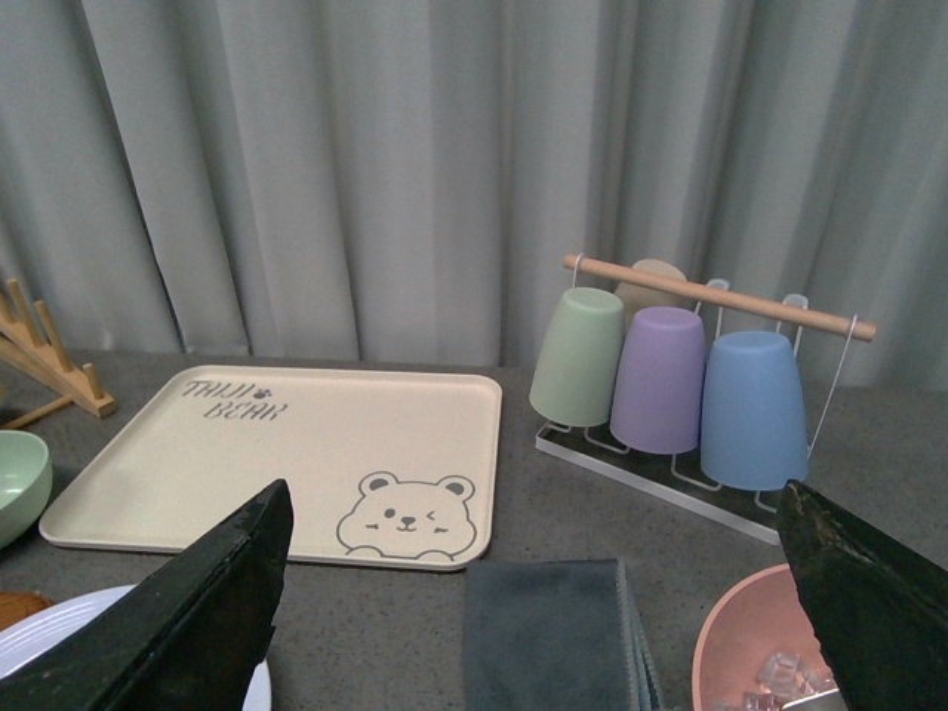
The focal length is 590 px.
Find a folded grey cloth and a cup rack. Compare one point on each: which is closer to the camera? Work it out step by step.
Folded grey cloth: pixel (539, 636), depth ≈ 39.5 cm
Cup rack: pixel (640, 471), depth ≈ 53.4 cm
Depths: 39.5 < 53.4
Answer: folded grey cloth
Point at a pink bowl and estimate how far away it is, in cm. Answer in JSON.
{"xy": [765, 652], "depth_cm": 34.6}
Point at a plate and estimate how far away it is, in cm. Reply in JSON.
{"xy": [43, 630], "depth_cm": 37.8}
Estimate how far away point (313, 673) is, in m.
0.382
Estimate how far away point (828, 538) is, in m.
0.087
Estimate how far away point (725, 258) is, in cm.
67.6
